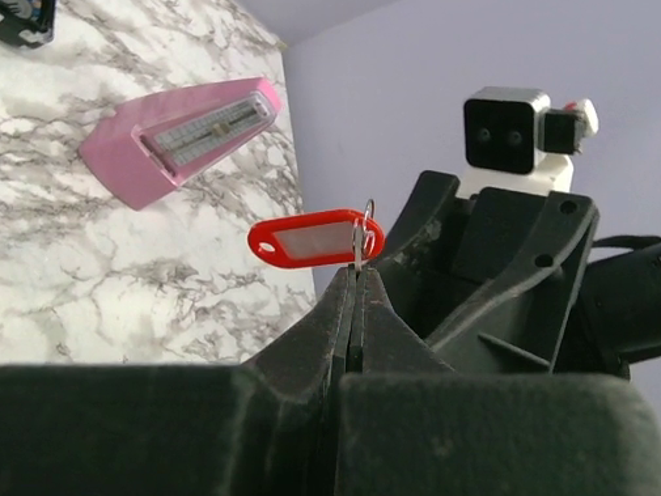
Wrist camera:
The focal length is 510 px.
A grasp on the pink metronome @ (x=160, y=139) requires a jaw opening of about 9.9 centimetres.
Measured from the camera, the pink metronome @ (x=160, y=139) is 52.9 centimetres away.
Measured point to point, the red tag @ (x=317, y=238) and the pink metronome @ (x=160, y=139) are 42.4 centimetres apart.
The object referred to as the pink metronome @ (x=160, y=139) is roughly 19.5 centimetres long.
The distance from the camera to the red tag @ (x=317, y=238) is 17.0 centimetres.
